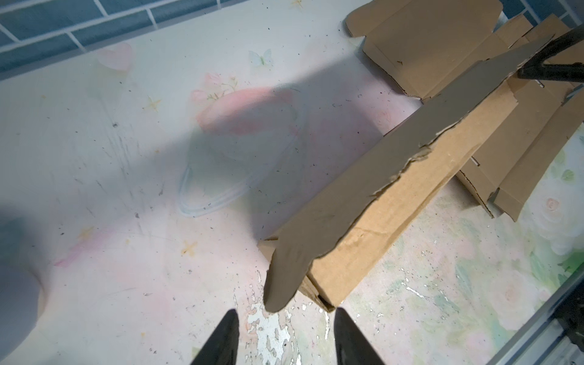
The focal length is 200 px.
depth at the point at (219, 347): 7.1 cm
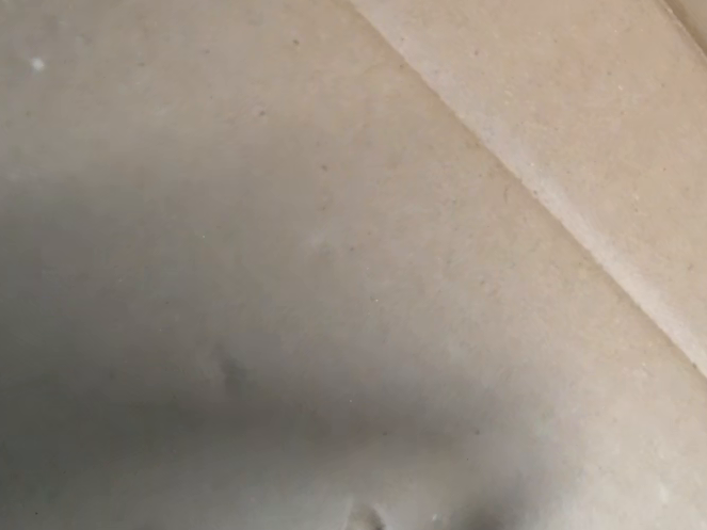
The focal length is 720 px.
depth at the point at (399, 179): 11.3 cm
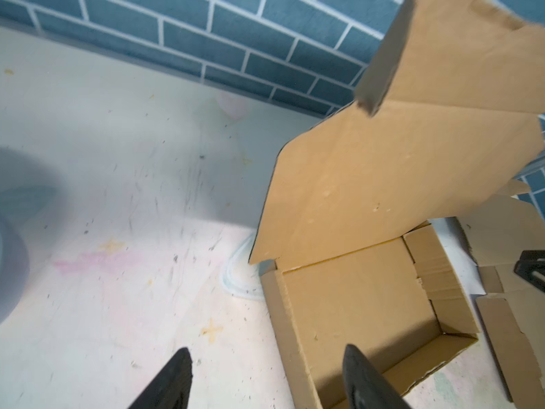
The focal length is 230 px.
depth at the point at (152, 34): 34.5 cm
